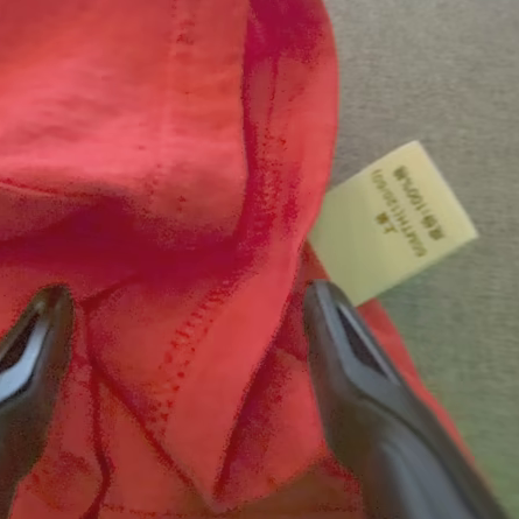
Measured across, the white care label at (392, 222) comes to 1.2in.
